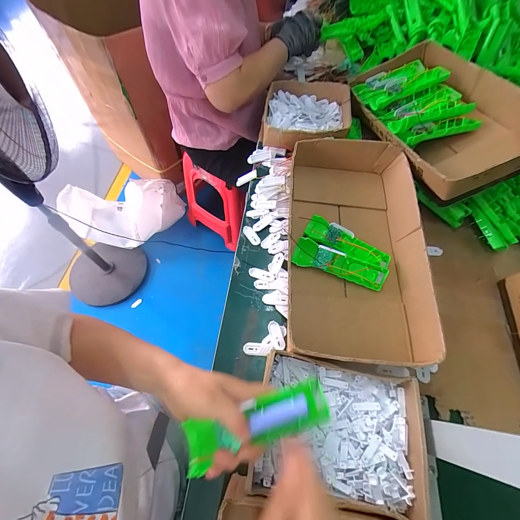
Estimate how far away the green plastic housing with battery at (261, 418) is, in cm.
28.0
